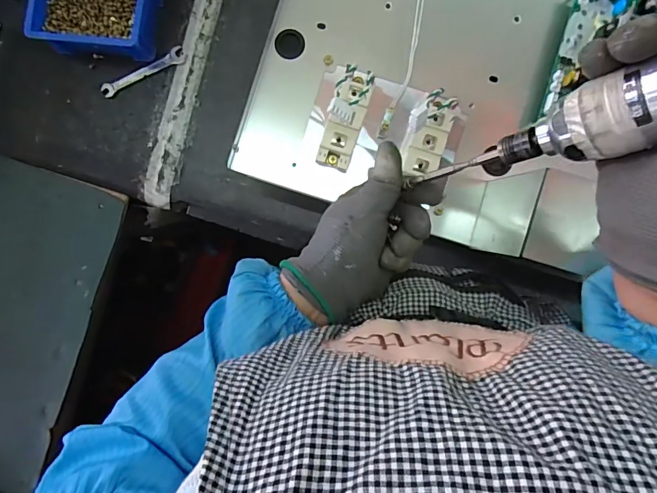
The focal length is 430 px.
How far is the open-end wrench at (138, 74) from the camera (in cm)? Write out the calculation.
Opposite edges: (101, 92), (184, 52)
Physical size across the view ≈ 11.9 cm
Apparent size = √((184 - 101)² + (92 - 52)²) = 92 px
Depth = focal length · physical size / apparent size = 430 · 11.9 / 92 = 55.6 cm
